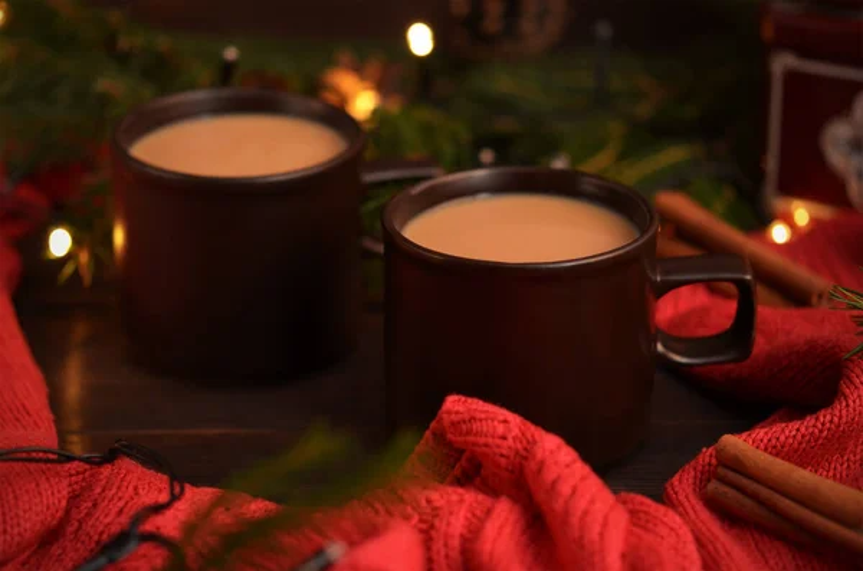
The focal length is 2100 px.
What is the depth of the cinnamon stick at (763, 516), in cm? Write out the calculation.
Endpoints: (708, 483), (814, 543)
True size ≈ 3.7 cm
Apparent size = √((814 − 708)² + (543 − 483)²) = 122 px
Distance = focal length × true size ÷ apparent size = 2100 × 3.7 ÷ 122 = 63.7 cm
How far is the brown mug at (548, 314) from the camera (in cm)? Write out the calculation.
Endpoints: (384, 314), (756, 314)
True size ≈ 11.6 cm
Apparent size = 756 − 384 = 372 px
Distance = focal length × true size ÷ apparent size = 2100 × 11.6 ÷ 372 = 65.5 cm
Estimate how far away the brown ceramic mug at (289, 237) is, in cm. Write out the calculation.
Endpoints: (115, 173), (433, 173)
True size ≈ 10.9 cm
Apparent size = 433 − 115 = 318 px
Distance = focal length × true size ÷ apparent size = 2100 × 10.9 ÷ 318 = 72.0 cm
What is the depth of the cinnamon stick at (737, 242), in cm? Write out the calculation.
Endpoints: (654, 197), (826, 301)
True size ≈ 7.5 cm
Apparent size = √((826 − 654)² + (301 − 197)²) = 201 px
Distance = focal length × true size ÷ apparent size = 2100 × 7.5 ÷ 201 = 78.4 cm
